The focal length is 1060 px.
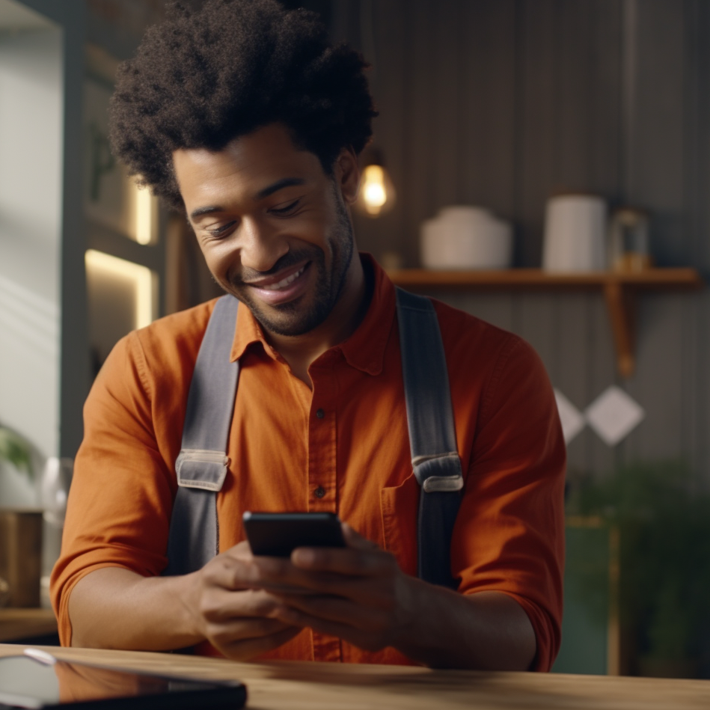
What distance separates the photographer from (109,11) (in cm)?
281

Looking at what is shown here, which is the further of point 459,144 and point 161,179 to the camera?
point 459,144

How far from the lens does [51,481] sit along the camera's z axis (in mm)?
2304

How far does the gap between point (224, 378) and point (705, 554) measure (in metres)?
2.84

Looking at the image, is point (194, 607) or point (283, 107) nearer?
point (194, 607)

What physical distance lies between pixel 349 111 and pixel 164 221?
165 centimetres

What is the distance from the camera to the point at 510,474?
4.26 ft

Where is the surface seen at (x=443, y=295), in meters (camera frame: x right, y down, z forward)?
(0.35, -0.23, 4.21)

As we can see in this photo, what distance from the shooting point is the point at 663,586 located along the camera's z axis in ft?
12.1

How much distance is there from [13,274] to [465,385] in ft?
5.20

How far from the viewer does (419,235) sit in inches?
168

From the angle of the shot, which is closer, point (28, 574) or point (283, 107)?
point (283, 107)

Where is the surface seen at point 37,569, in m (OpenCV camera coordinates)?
(-0.66, 0.44, 2.20)

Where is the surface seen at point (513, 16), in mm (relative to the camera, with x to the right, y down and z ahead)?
(631, -1344, 4229)

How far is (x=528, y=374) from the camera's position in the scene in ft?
4.54

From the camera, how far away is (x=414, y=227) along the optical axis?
4.27 metres

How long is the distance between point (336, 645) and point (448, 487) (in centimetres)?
24

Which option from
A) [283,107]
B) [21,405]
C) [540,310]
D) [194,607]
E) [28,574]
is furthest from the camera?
[540,310]

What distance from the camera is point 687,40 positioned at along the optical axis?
13.3ft

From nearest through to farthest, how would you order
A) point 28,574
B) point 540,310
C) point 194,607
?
point 194,607
point 28,574
point 540,310

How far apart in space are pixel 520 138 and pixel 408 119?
0.46 m

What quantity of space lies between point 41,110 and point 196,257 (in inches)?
34.6

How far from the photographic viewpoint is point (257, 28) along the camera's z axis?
1434mm
